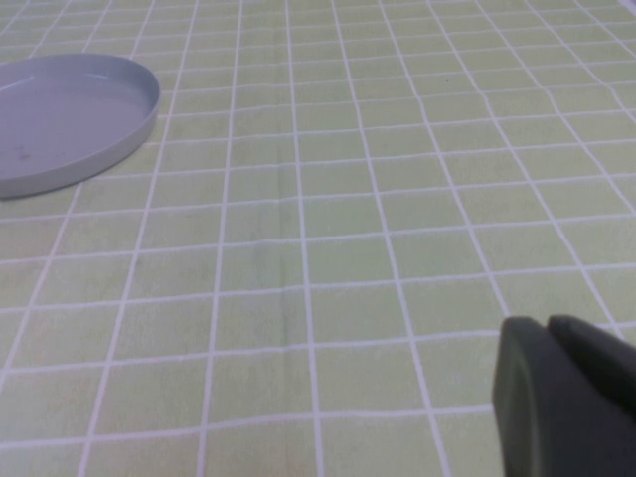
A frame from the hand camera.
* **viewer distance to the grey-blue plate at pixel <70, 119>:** 48 cm
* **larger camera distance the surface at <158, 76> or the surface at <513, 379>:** the surface at <158, 76>
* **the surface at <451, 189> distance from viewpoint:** 40 cm
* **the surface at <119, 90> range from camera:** 52 cm
